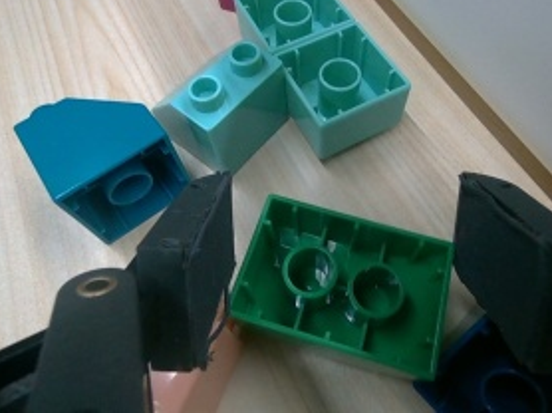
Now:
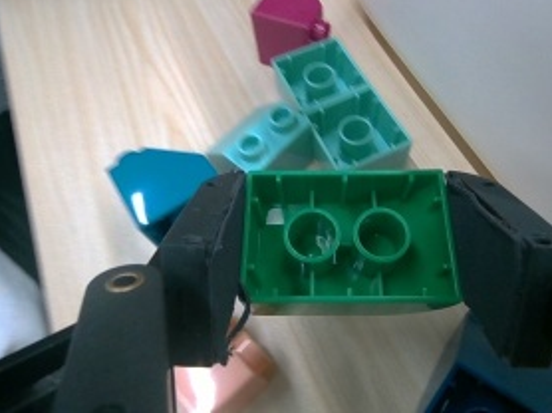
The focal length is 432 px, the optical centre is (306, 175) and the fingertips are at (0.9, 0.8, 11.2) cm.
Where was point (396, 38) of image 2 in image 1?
out of view
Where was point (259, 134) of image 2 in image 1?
[216, 76]
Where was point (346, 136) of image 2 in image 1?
[327, 81]
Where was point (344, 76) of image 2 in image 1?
[323, 13]
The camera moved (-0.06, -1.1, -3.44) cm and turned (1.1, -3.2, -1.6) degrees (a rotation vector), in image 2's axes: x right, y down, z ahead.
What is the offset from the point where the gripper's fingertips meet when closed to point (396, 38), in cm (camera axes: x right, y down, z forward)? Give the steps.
Same point in image 1: out of view, so can't triangulate
Depth ~ 19.5 cm
Right of the camera = (x - centre x) * depth / focal length = (396 - 306) * 19.5 / 432 = 4.1 cm
Down from the camera = (y - centre y) * depth / focal length = (38 - 175) * 19.5 / 432 = -6.2 cm
From the fingertips = (right, down, depth) - fingertips = (4.1, -6.2, 19.5) - (0.9, 0.8, 11.2) = (3.2, -7.0, 8.3) cm
Is that point where the fingertips would close? no
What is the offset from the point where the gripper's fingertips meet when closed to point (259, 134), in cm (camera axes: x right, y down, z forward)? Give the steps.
Same point in image 1: (216, 76)
Lens distortion: small
With the camera's turn undone = (216, 76) rotated by (-1.1, 3.2, 1.6) degrees = (244, 84)
Parallax in y = 84 - 134 = -50 px
Pixels from centre = 84 - 175 = -91 px
Depth = (focal length * move down - pixels from centre * move ahead) / parallax = (432 * (-1.1) - (-91) * (-3.44)) / (-50) = (-475.2 - 313.04) / (-50) = -788.24 / (-50) = 15.8 cm
Right of the camera = (x - centre x) * depth / focal length = (259 - 306) * 15.8 / 432 = -1.7 cm
Down from the camera = (y - centre y) * depth / focal length = (134 - 175) * 15.8 / 432 = -1.5 cm
From the fingertips = (right, down, depth) - fingertips = (-1.7, -1.5, 15.8) - (0.9, 0.8, 11.2) = (-2.6, -2.3, 4.6) cm
Is that point where the fingertips would close? no
